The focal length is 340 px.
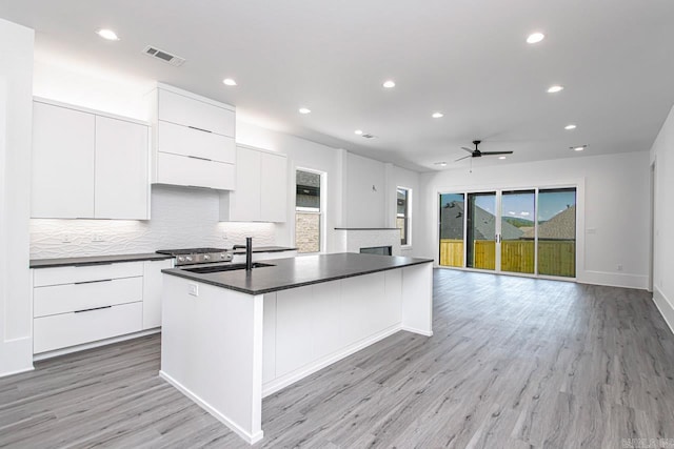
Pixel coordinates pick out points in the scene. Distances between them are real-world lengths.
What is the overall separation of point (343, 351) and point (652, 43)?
369 cm

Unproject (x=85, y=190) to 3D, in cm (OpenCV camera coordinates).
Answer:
(-250, -34, 341)

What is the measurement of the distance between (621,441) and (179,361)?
2.83 metres

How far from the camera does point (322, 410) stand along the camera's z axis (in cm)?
224

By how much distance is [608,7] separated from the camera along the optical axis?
7.73 feet

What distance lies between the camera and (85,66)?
3.45 m

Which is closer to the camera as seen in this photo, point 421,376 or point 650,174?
point 421,376

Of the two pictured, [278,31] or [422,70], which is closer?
[278,31]

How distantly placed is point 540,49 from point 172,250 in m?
4.32

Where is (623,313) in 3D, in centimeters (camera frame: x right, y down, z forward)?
(402, 126, 480)

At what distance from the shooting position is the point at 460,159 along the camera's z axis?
7195mm

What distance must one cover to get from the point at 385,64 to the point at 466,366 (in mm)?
2861

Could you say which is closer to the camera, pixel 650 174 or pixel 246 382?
pixel 246 382

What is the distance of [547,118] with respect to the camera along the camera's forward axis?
4.81 meters

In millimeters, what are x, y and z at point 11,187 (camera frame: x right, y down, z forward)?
(-2633, -298, 2766)

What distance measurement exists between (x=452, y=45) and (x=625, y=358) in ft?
10.7

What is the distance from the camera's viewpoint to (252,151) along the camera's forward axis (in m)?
5.02

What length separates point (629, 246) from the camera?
270 inches

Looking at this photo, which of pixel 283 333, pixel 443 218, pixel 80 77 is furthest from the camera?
pixel 443 218

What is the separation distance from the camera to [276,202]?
5375 mm

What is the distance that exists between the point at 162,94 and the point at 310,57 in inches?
71.4

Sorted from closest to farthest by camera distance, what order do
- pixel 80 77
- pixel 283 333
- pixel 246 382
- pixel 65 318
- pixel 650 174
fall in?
1. pixel 246 382
2. pixel 283 333
3. pixel 65 318
4. pixel 80 77
5. pixel 650 174

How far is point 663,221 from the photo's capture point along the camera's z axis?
484 centimetres
